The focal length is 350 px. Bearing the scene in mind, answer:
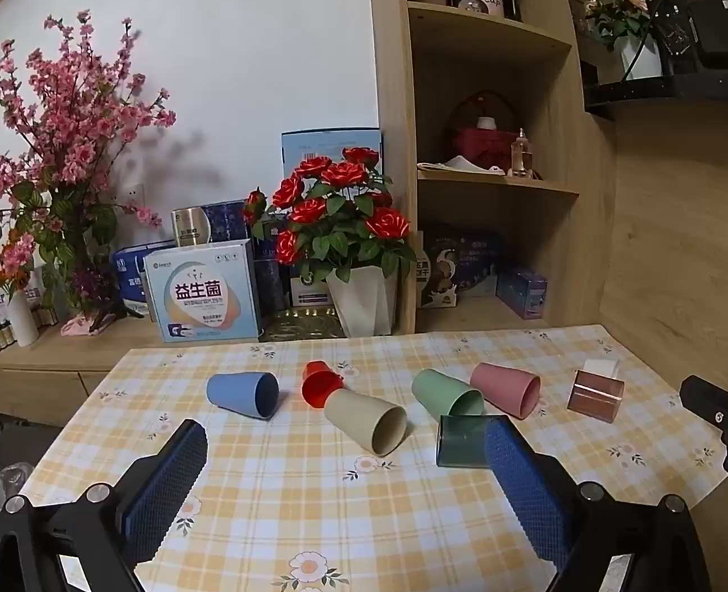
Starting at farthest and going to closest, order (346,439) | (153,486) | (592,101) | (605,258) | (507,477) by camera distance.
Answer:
1. (605,258)
2. (592,101)
3. (346,439)
4. (507,477)
5. (153,486)

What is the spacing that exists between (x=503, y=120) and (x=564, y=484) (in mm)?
1060

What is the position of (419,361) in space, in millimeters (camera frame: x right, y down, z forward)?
(109, 126, 656)

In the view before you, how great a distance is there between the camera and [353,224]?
64.3cm

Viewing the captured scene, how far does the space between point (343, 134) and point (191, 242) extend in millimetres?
497

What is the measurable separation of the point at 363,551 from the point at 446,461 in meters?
0.15

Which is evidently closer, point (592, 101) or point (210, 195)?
point (592, 101)

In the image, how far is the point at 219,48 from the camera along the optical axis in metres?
0.80

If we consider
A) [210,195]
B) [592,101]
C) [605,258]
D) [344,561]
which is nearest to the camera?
[344,561]

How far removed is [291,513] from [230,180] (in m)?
0.92

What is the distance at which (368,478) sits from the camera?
390 millimetres

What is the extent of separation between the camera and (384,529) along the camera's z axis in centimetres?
31.6

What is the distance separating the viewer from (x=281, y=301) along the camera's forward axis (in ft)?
3.15

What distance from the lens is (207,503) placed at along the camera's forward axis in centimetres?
33.4

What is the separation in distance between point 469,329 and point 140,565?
2.709 ft

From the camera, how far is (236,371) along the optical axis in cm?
62.7

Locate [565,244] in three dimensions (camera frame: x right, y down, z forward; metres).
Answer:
(0.509, -0.136, 0.763)

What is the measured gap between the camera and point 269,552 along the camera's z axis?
0.28 m

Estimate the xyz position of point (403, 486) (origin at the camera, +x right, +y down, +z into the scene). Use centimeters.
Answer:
(5.1, 23.1, 37.5)

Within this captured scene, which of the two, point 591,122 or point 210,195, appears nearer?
point 591,122

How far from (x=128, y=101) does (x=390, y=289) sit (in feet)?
3.36

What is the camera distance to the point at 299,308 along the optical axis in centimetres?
97.8

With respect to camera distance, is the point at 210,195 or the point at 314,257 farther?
the point at 210,195
